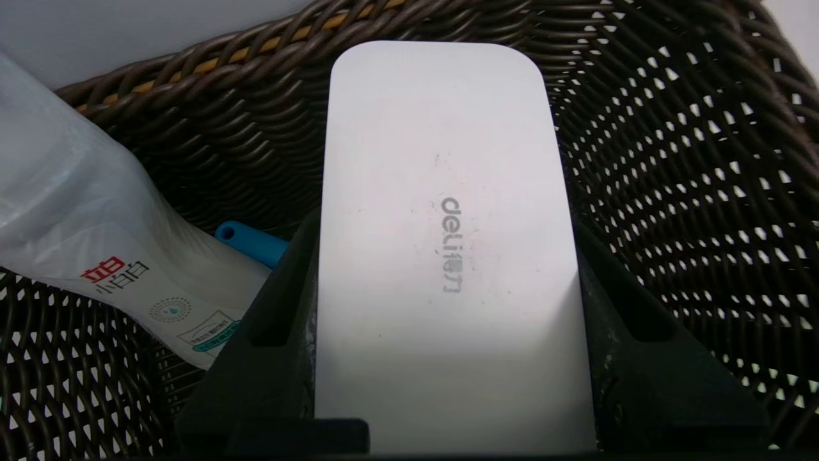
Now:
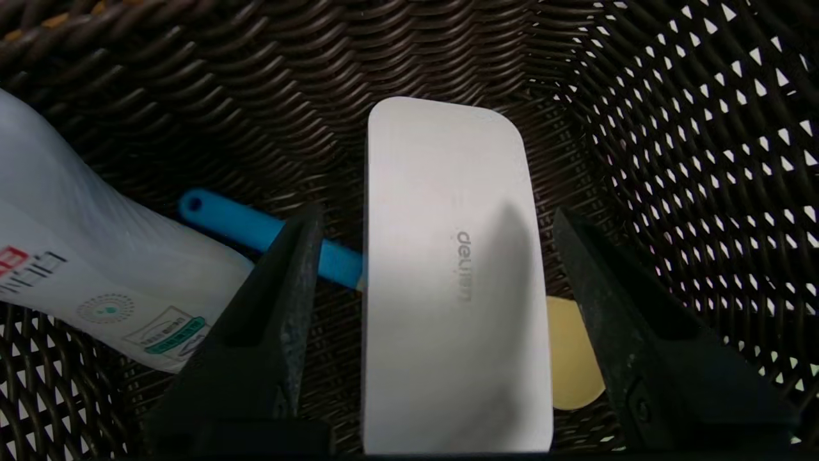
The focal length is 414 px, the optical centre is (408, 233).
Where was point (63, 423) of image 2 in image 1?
[112, 418]
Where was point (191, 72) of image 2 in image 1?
[239, 122]
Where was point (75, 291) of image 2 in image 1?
[150, 295]
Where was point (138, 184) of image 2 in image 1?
[184, 211]
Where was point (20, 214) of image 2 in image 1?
[122, 233]
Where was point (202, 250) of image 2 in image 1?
[241, 265]
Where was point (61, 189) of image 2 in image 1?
[149, 214]
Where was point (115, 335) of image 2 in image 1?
[172, 334]
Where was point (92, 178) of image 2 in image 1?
[166, 206]
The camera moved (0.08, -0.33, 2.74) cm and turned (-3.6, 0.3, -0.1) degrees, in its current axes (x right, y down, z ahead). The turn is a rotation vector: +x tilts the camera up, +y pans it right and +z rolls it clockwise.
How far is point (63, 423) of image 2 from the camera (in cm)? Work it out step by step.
Match in image 1: (112, 418)
Lens distortion: small
With the camera's turn undone = (112, 418) rotated by (3.6, -0.3, 0.1) degrees = (116, 388)
Disparity in x = 116 − 63 = 53 px
Pixels from centre = 116 − 408 = -292 px
Depth = (focal length × move right − pixels from centre × move ahead) / disparity = (414 × 0.08 − (-292) × 2.74) / 53 = (33.12 − (-800.08)) / 53 = 833.2 / 53 = 15.7 cm
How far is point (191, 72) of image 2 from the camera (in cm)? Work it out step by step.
Match in image 1: (239, 122)
Lens distortion: small
With the camera's turn undone = (239, 122) rotated by (3.6, -0.3, 0.1) degrees = (233, 93)
Disparity in x = 233 − 191 = 42 px
Pixels from centre = 233 − 408 = -175 px
Depth = (focal length × move right − pixels from centre × move ahead) / disparity = (414 × 0.08 − (-175) × 2.74) / 42 = (33.12 − (-479.5)) / 42 = 512.62 / 42 = 12.2 cm
